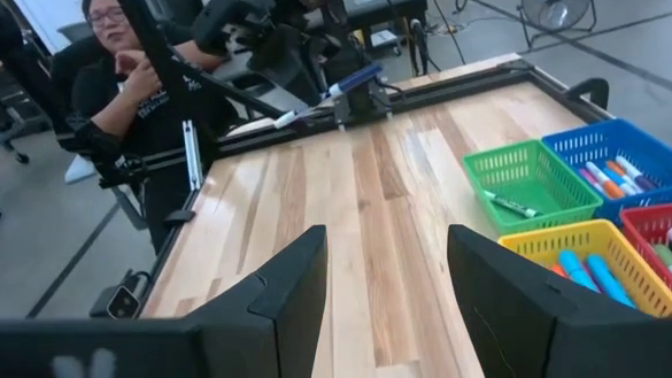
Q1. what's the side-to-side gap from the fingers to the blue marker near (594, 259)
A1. Right by 23.4 cm.

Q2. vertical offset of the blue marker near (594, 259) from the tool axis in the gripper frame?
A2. Down by 15.7 cm.

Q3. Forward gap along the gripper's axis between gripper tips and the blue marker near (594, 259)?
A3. Around 22.2 cm.

